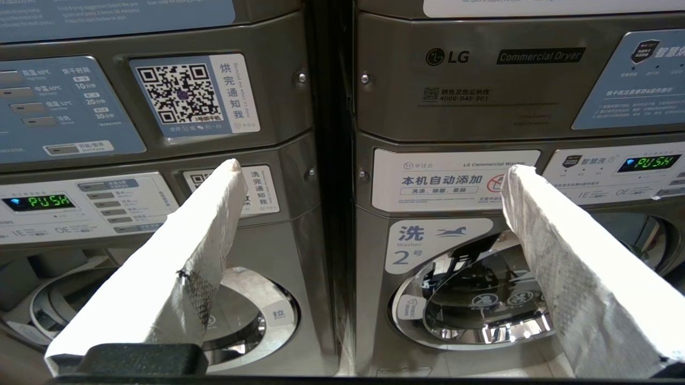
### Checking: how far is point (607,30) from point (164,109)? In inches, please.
Approx. 16.3 in

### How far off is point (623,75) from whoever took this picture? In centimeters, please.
Approx. 32.9 cm

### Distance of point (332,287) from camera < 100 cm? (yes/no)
Yes

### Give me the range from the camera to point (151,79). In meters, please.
Approx. 0.312 m

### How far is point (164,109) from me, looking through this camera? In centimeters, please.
Approx. 33.7 cm

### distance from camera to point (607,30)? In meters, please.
Approx. 0.296 m

